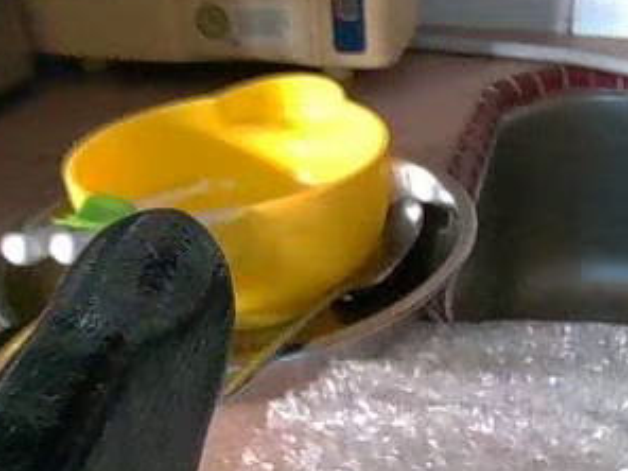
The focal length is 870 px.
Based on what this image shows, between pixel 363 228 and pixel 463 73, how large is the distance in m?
0.273

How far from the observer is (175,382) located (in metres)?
0.084

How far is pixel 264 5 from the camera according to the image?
0.470m

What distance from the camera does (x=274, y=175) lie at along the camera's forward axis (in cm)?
34.8

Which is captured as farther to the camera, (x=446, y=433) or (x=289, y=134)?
(x=289, y=134)

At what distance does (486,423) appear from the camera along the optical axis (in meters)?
0.220

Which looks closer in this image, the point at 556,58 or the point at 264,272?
the point at 264,272

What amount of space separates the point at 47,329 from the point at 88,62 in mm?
487

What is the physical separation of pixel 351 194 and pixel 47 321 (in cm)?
19.6

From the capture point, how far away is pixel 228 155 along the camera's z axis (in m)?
0.346

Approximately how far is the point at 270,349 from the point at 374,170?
74 millimetres

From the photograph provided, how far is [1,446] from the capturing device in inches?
2.61

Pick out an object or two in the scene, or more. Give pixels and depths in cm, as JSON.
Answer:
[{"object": "steel dish", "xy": [402, 274], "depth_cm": 28.9}]

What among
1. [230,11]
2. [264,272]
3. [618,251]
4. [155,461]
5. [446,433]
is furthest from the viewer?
[618,251]

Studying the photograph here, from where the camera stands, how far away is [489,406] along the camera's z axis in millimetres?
225

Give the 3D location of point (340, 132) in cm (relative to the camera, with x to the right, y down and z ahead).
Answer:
(1.1, -3.9, 32.9)

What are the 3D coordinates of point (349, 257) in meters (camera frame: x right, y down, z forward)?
(0.012, 0.007, 0.279)

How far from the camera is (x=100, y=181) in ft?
0.994
